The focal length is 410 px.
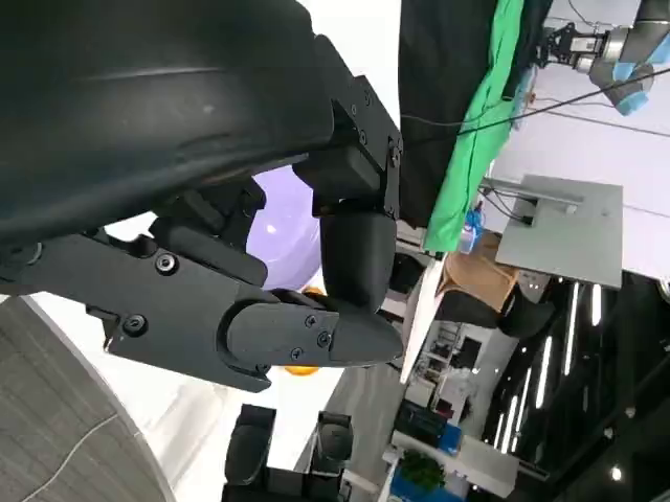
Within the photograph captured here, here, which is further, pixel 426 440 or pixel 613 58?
pixel 426 440

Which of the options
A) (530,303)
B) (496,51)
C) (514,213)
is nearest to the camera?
(496,51)

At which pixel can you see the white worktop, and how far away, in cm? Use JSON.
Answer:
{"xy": [188, 418], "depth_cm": 36.1}

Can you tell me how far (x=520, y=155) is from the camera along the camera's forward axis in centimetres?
207.9

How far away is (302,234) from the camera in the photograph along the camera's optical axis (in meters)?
0.441

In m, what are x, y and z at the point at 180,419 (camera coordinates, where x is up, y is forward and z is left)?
(-0.143, 0.349, 0.136)

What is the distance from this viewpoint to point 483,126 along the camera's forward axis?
799 millimetres

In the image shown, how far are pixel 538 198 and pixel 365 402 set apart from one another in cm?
324.1

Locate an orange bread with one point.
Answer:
(302,369)

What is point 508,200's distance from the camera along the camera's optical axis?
1.542 metres

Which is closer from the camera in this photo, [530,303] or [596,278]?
[596,278]

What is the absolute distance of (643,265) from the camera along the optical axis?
6.781 feet

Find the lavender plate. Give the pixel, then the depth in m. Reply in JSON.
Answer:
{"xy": [288, 225], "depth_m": 0.413}

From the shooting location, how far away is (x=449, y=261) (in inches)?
53.13

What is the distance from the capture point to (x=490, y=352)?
5.268 metres

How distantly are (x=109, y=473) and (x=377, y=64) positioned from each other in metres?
1.471

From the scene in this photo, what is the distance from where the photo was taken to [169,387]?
12.59 inches

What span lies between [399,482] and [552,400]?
82.47 inches

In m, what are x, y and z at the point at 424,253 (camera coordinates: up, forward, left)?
(-0.002, 1.052, -0.214)

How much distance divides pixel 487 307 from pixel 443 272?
0.681 meters
